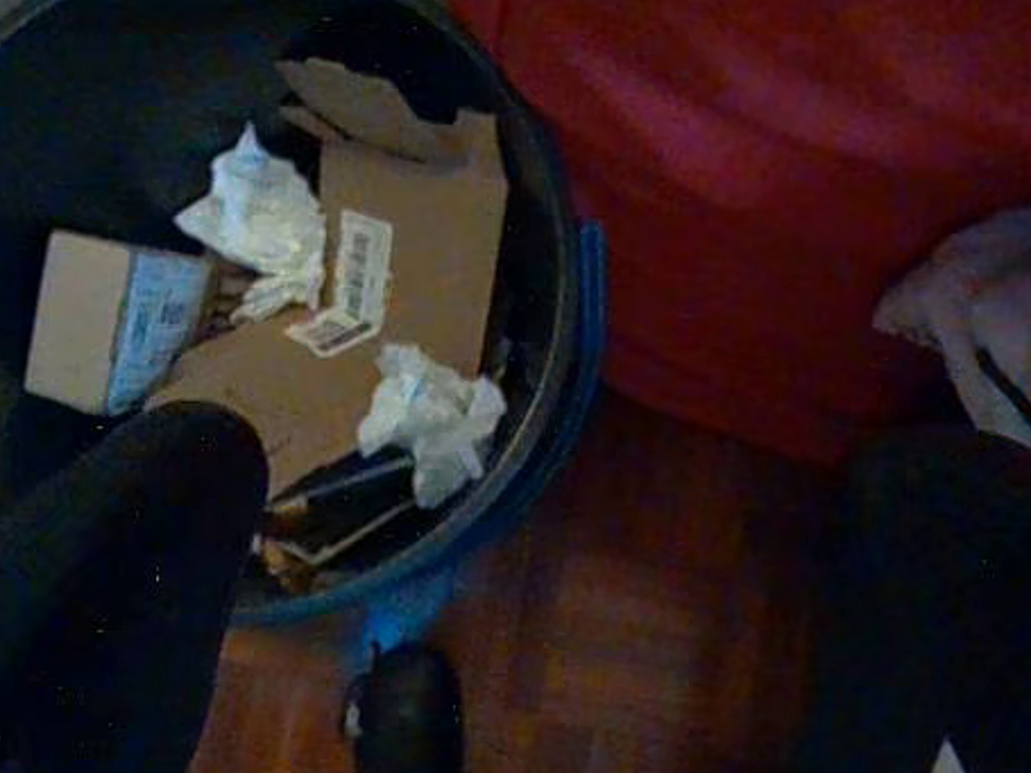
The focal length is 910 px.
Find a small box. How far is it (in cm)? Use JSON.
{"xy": [118, 309], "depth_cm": 45.4}
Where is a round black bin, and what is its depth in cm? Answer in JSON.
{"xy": [82, 116], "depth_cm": 44.1}
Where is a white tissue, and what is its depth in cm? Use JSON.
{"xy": [431, 411], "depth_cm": 42.5}
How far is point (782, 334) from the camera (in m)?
0.436
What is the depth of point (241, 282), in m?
0.535
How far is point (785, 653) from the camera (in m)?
0.628
